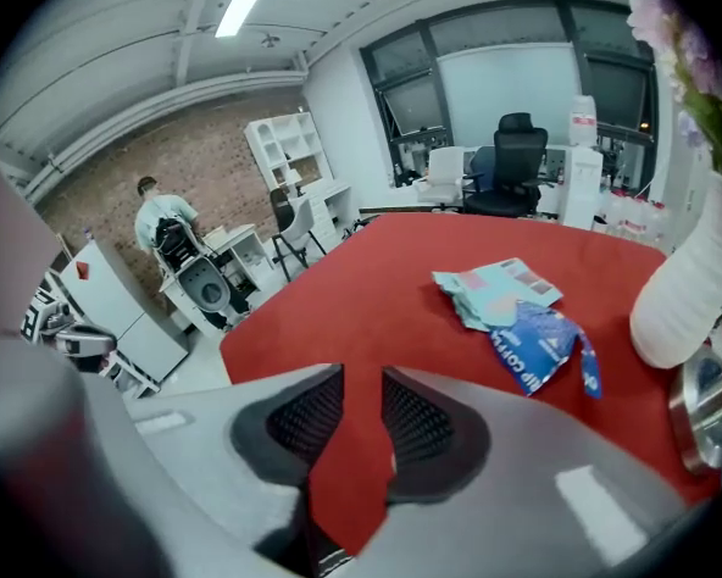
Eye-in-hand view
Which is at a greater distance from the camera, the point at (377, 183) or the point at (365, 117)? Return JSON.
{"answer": "point at (377, 183)"}
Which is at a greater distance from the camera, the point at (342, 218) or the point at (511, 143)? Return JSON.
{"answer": "point at (342, 218)"}
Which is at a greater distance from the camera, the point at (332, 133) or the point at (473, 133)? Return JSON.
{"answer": "point at (332, 133)"}
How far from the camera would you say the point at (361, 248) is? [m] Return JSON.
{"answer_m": 0.44}
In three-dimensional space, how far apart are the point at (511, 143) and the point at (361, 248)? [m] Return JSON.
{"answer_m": 1.77}
